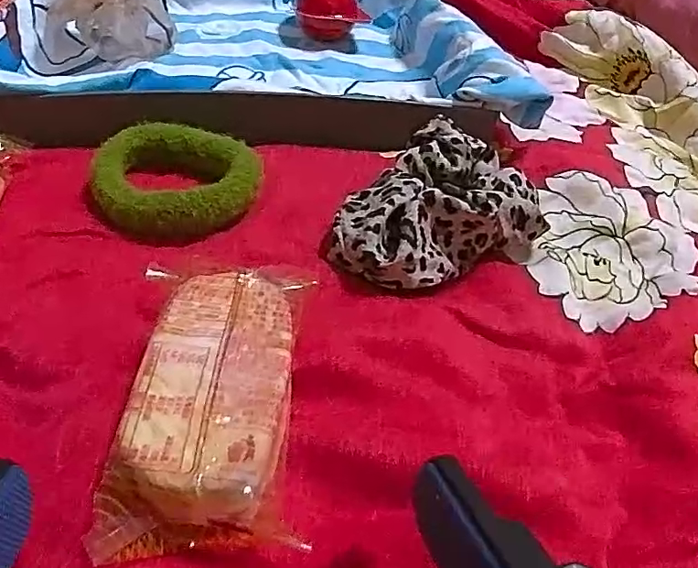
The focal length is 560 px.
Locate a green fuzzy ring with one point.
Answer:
(177, 184)

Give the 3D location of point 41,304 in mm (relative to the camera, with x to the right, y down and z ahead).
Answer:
(-112, 7, 184)

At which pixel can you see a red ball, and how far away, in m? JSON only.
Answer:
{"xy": [327, 7], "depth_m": 0.369}

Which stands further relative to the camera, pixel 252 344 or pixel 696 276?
pixel 696 276

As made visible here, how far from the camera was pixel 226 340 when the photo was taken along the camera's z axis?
148 mm

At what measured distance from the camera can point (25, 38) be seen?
30.3cm

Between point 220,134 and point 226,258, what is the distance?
90mm

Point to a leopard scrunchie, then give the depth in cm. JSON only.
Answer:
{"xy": [434, 212], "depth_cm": 20.8}

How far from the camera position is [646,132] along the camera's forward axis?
1.230 feet

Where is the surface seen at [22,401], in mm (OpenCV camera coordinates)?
(-100, 37, 151)

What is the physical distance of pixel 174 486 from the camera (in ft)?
0.376

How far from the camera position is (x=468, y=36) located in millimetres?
323

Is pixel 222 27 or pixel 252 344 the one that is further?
pixel 222 27

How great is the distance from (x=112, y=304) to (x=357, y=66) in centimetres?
25.3

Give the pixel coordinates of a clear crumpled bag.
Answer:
(107, 19)

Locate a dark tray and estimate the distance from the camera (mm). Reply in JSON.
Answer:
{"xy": [215, 121], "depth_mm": 269}

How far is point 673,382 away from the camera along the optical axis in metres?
0.196

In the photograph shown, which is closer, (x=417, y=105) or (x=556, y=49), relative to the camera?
(x=417, y=105)

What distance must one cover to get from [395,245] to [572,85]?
28.4cm

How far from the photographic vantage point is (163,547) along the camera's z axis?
0.123 m

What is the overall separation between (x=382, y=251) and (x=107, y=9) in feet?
0.794

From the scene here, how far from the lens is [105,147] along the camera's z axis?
0.240 metres
